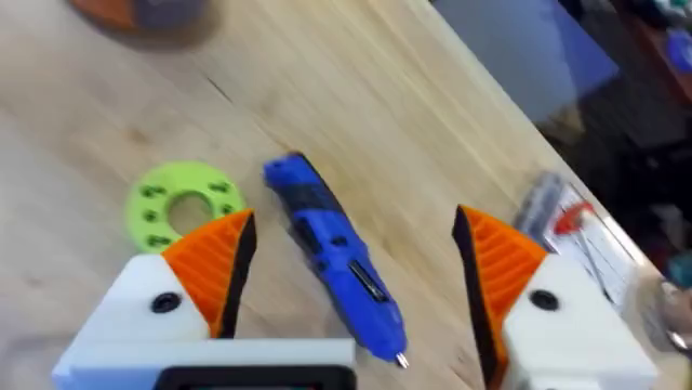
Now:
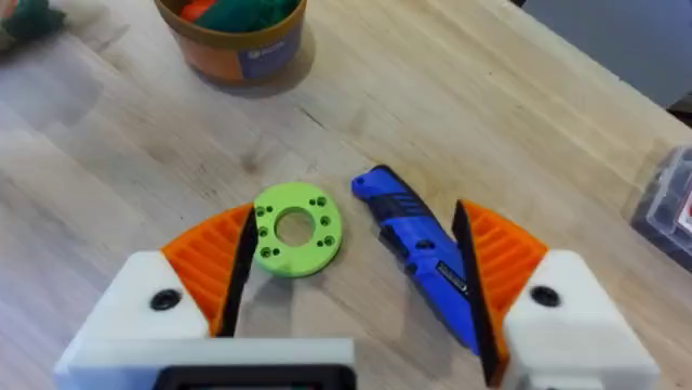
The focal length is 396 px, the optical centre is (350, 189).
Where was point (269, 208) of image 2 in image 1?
[161, 189]
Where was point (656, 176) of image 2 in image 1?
[531, 194]
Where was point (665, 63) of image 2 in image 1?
[532, 88]
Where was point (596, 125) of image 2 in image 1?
[489, 139]
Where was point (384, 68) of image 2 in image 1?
[304, 48]
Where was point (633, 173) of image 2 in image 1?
[513, 190]
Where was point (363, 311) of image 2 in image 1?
[259, 309]
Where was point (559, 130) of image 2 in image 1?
[459, 140]
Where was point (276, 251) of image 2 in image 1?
[163, 240]
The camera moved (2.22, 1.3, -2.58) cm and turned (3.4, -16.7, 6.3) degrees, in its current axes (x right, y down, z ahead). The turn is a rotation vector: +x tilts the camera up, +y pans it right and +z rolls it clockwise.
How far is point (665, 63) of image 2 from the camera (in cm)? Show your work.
Match in image 1: (532, 88)
Lens distortion: small
Without the rotation = (532, 88) rotated by (-3.4, 16.7, -6.3) degrees = (679, 65)
Parallax in x = 679 − 665 = 14 px
Pixels from centre = 679 − 350 = 329 px
Depth = (focal length × move right − pixels from centre × move ahead) ÷ parallax = (396 × 2.22 − 329 × (-2.58)) ÷ 14 = (879.12 − (-848.82)) ÷ 14 = 1727.94 ÷ 14 = 123.4 cm
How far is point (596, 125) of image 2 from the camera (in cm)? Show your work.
Match in image 1: (489, 139)
Lens distortion: small
Without the rotation = (489, 139) rotated by (-3.4, 16.7, -6.3) degrees = (630, 132)
Parallax in x = 630 − 596 = 34 px
Pixels from centre = 630 − 350 = 280 px
Depth = (focal length × move right − pixels from centre × move ahead) ÷ parallax = (396 × 2.22 − 280 × (-2.58)) ÷ 34 = (879.12 − (-722.4)) ÷ 34 = 1601.52 ÷ 34 = 47.1 cm
